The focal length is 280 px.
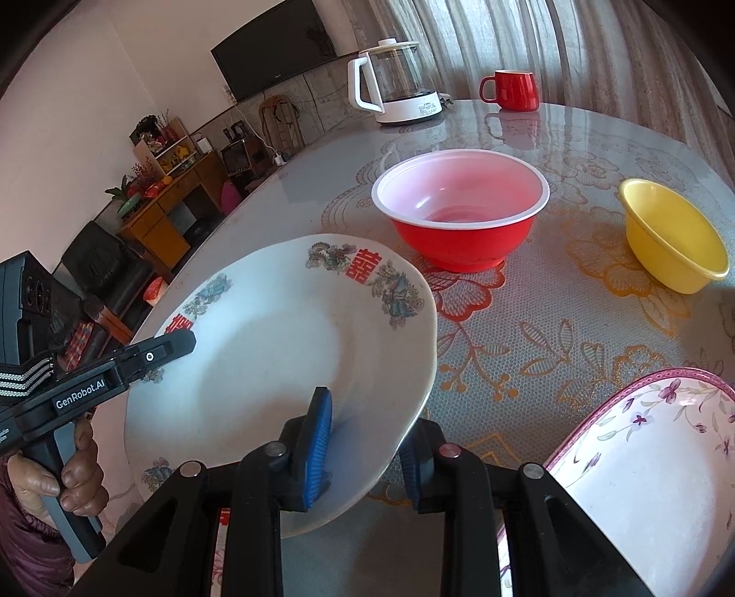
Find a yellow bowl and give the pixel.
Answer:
(670, 234)

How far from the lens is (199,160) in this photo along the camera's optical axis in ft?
6.682

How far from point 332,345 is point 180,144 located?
3.268 metres

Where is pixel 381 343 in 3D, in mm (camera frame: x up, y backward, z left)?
(-11, -132, -10)

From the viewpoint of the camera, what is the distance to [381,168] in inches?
12.46

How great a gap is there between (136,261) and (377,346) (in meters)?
2.595

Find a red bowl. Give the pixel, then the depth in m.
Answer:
(459, 211), 0.200 m

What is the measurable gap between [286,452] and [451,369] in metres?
0.095

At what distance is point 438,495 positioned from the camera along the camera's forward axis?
2.52 inches

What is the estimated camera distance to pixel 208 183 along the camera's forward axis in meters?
2.191

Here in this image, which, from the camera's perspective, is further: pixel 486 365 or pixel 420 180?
pixel 420 180

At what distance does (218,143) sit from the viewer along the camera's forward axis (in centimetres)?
205.3

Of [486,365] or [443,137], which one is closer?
[486,365]

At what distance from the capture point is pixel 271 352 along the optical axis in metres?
0.168

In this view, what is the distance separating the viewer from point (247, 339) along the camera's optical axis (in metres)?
0.178

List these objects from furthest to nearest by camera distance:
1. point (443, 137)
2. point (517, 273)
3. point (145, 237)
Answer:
1. point (145, 237)
2. point (443, 137)
3. point (517, 273)

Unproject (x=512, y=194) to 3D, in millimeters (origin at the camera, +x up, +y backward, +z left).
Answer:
(87, -159, -104)

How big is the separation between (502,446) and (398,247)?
157 millimetres

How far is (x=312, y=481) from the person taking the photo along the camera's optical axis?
0.072 m
